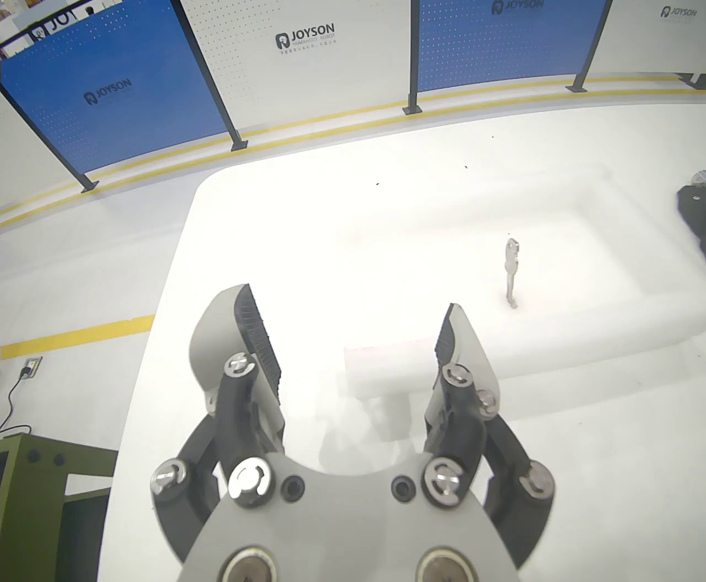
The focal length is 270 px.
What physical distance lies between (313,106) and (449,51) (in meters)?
1.106

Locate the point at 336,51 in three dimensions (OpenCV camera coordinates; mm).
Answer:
(-83, -1798, 1801)

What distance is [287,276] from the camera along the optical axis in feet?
0.795

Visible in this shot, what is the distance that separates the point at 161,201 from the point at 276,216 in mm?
2184

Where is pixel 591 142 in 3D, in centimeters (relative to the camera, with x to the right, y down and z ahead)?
(32.3, -21.2, 32.2)

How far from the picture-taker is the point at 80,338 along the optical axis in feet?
4.285

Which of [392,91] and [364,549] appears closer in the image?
[364,549]

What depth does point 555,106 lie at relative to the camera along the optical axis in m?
1.909

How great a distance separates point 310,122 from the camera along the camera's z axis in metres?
2.191

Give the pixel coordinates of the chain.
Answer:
(512, 260)

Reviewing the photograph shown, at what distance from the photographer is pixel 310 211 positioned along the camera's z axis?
304 millimetres

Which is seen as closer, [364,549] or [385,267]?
[364,549]

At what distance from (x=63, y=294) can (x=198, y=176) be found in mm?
1230

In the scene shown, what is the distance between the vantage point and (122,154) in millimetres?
2154

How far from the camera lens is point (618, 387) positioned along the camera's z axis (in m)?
0.163

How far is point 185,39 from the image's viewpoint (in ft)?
5.338

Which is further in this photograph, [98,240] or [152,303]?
[98,240]

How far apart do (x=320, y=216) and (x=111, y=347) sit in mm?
1511
